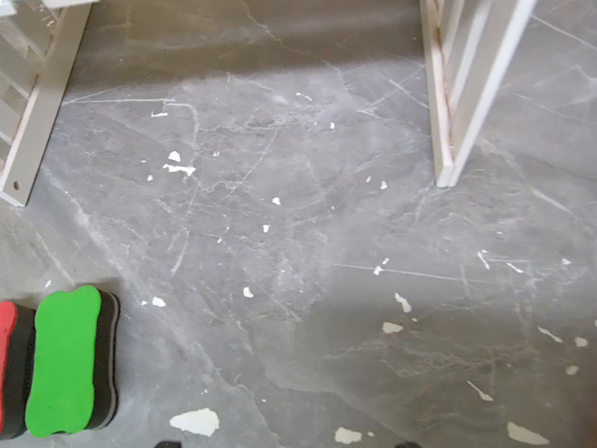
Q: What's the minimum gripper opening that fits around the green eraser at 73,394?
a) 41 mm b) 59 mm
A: a
